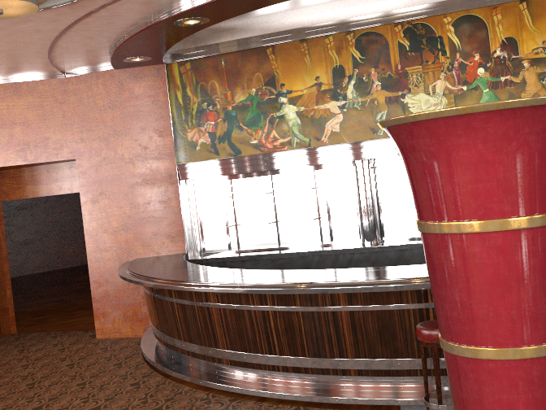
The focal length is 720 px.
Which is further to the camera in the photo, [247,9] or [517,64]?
[517,64]

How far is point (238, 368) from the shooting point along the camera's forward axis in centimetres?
668

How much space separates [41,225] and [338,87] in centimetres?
1355

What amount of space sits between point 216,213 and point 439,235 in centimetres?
832

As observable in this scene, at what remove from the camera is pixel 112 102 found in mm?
9390

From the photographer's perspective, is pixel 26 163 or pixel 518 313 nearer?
pixel 518 313

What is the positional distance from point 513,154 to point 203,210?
8.51 m

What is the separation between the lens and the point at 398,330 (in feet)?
18.9

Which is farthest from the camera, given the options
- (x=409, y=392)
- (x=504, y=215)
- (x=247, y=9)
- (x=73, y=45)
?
(x=73, y=45)

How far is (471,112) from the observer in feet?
3.96

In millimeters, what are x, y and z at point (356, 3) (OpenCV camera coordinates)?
(966, -2339, 8385)

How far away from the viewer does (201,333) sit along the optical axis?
6.93 metres

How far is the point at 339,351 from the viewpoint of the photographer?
5990 mm

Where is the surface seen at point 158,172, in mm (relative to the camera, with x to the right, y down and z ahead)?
(-1503, -433, 9418)

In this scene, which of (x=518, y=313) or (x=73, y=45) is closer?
(x=518, y=313)

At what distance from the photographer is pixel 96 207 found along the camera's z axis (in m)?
9.59

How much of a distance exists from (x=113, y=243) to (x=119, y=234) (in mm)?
158

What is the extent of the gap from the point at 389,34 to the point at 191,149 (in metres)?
2.90

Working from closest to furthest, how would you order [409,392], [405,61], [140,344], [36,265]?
[409,392], [405,61], [140,344], [36,265]

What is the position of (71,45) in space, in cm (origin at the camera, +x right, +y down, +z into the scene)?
(-222, -176, 781)

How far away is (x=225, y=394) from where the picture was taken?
22.2ft

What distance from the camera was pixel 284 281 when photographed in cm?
602

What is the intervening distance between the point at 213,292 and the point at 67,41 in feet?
10.4
